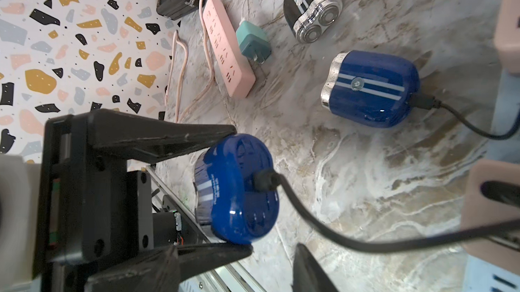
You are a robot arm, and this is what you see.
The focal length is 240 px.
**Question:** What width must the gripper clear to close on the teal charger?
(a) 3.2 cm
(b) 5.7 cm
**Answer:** b

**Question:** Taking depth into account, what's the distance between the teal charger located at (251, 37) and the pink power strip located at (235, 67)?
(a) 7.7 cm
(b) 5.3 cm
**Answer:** b

